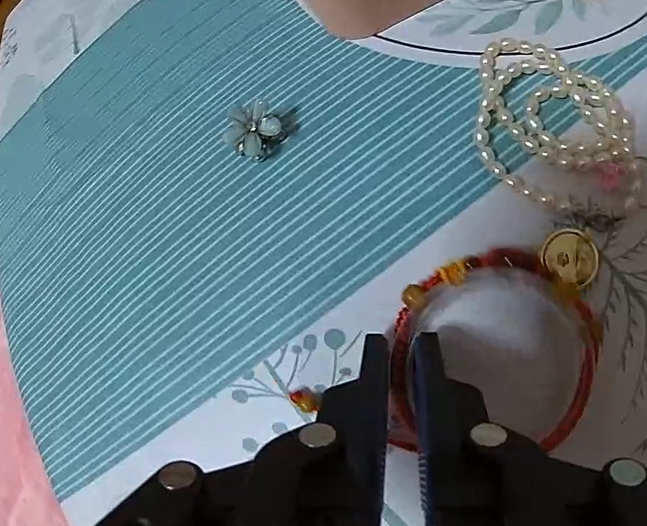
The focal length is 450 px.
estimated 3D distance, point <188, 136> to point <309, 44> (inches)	2.5
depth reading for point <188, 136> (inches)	7.1
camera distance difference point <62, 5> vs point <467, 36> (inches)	4.9
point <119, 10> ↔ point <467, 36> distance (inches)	8.7
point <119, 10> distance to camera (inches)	9.2
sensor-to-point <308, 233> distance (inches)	5.9
